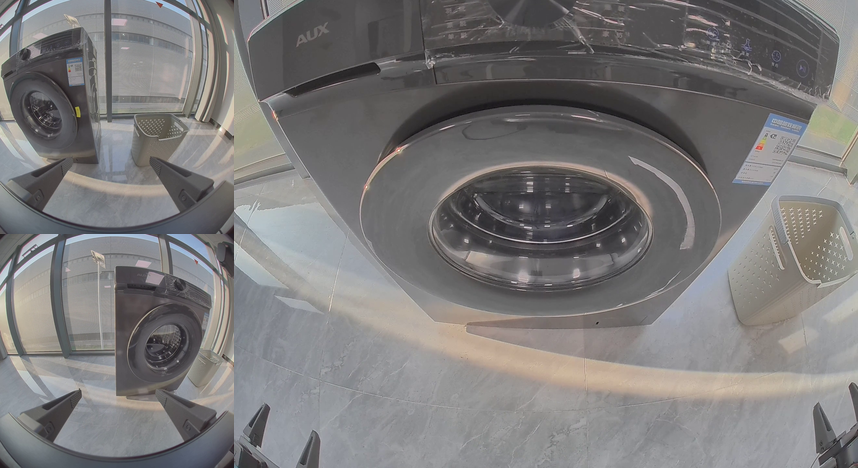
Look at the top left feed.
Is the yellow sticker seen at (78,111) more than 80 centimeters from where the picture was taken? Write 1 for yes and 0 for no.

0

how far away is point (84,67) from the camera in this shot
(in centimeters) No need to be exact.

27

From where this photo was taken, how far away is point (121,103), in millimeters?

1161

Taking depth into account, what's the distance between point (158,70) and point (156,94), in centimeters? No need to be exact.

35

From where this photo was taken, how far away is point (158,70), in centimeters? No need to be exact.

96

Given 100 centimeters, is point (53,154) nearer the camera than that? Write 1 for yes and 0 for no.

1

